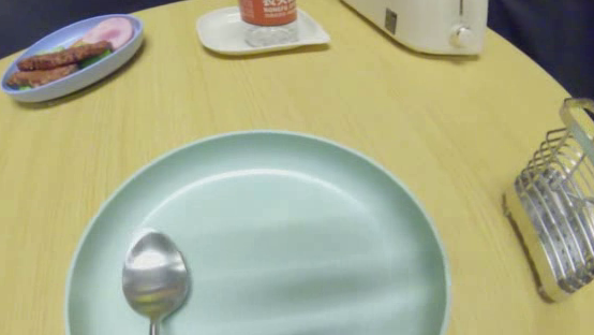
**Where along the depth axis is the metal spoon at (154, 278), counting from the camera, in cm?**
Approximately 15.6 cm

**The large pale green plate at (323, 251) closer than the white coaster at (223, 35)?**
Yes

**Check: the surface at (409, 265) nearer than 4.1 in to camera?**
No

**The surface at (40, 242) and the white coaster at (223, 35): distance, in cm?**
Approximately 32.9 cm

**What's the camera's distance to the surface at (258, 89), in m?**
Approximately 0.309 m

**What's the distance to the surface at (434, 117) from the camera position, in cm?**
Approximately 29.0 cm

